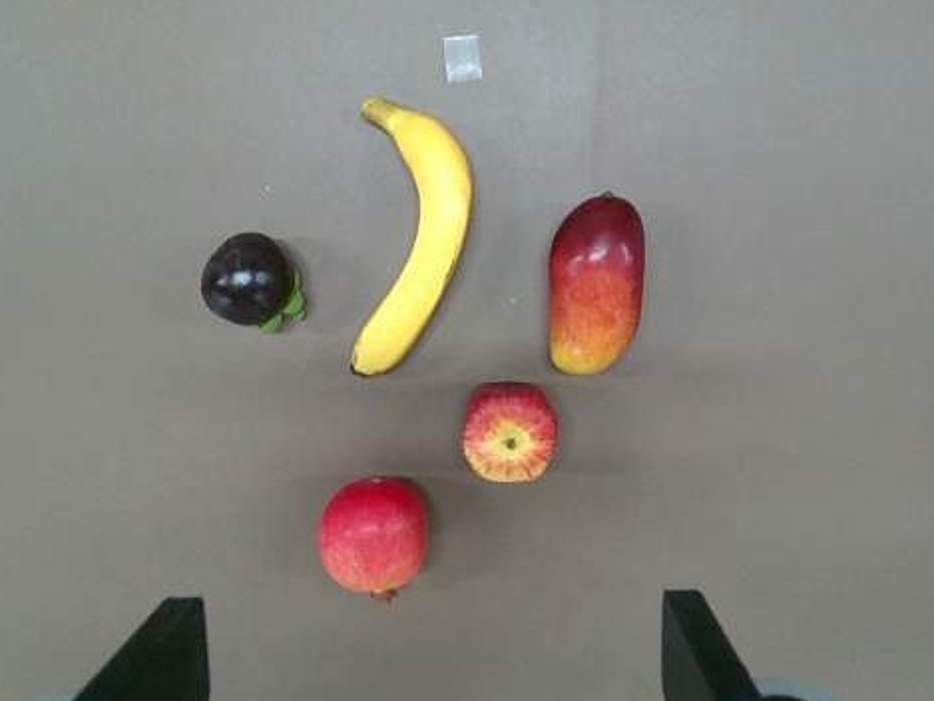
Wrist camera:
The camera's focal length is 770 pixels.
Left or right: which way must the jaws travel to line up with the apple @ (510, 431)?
Right.

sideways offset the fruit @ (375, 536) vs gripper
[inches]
Probably 2.6 in to the left.

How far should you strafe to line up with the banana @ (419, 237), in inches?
Roughly 1.4 in to the left.

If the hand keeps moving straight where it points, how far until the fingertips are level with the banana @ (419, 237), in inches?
About 14.2 in, forward only.

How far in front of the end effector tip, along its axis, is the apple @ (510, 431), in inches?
13.3 in ahead.

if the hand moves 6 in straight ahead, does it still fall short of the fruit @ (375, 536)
yes

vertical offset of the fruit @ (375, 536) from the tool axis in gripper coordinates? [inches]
The gripper should go 4.5 in down.

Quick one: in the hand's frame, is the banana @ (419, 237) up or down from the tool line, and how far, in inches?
Go 3.4 in up.

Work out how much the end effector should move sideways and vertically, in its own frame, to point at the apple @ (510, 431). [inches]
It's 1.0 in to the right and 1.6 in down in the gripper's frame.

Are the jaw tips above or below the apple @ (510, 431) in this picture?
In the picture, the jaw tips are below the apple @ (510, 431).

